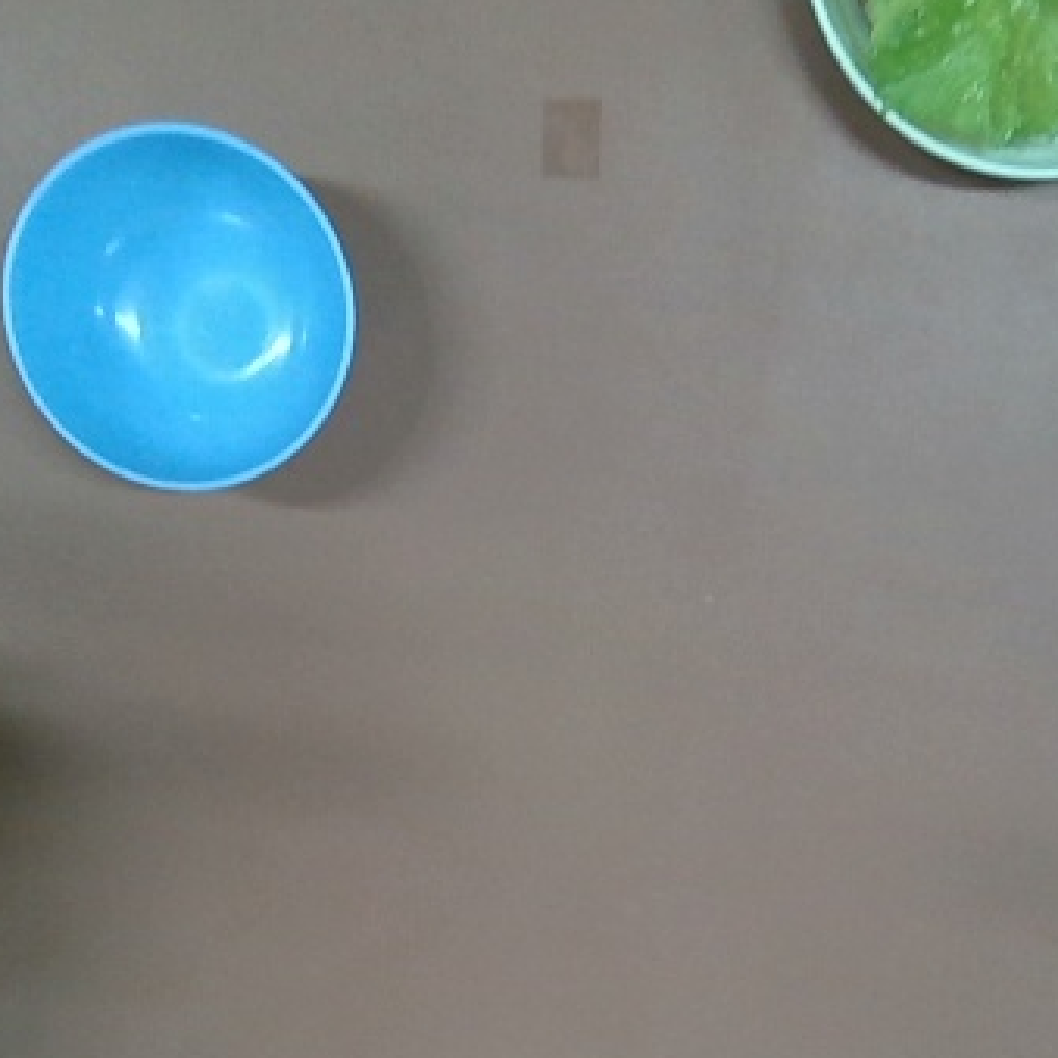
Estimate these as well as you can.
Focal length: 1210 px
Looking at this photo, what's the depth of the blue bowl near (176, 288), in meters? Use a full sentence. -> In camera coordinates, the blue bowl near (176, 288) has a depth of 0.497 meters.
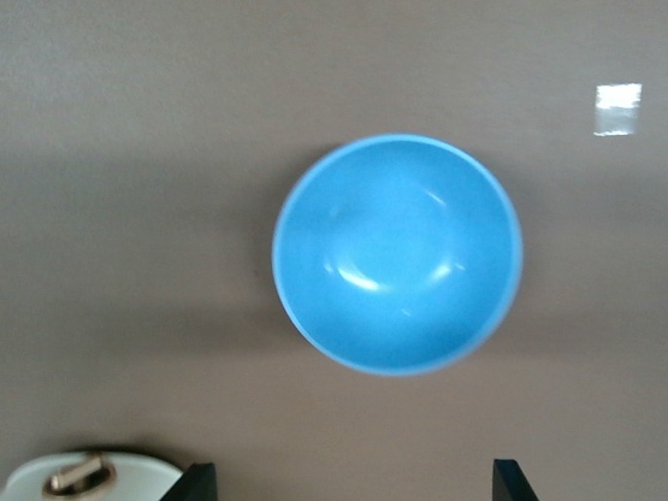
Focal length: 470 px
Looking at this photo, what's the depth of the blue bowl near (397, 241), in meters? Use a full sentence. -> In camera coordinates, the blue bowl near (397, 241) has a depth of 0.295 meters.
